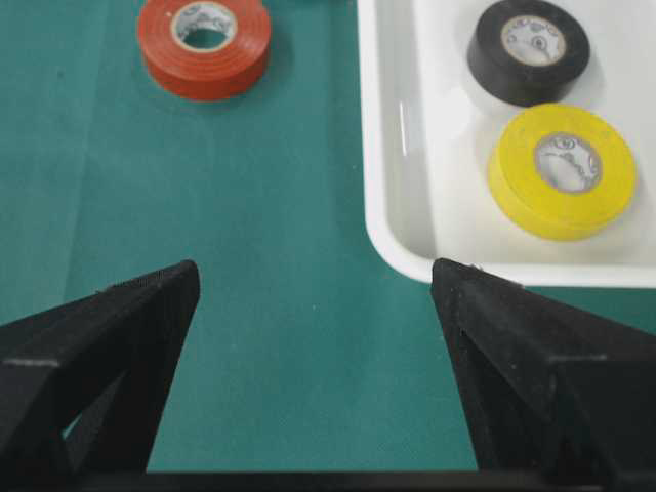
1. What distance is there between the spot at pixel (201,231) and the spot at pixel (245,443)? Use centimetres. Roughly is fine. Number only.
11
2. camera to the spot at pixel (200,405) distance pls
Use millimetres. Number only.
300
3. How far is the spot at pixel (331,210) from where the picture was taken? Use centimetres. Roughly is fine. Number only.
35
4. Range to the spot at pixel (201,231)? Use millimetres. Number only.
337
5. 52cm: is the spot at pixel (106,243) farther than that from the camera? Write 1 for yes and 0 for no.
0
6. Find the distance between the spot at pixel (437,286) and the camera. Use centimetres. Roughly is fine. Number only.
15
